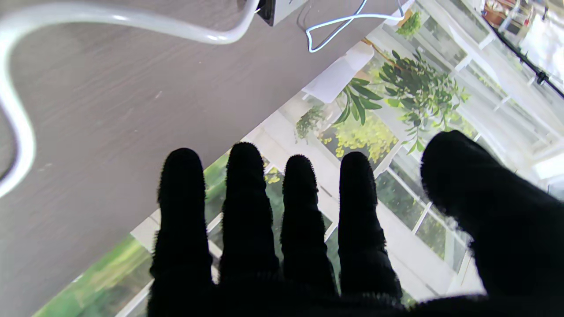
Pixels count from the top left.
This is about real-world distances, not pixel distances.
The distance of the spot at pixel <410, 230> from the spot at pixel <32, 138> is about 70.5 cm.
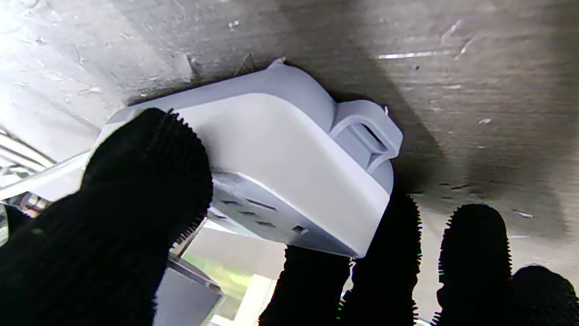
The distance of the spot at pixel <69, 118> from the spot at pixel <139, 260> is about 19.1 cm.
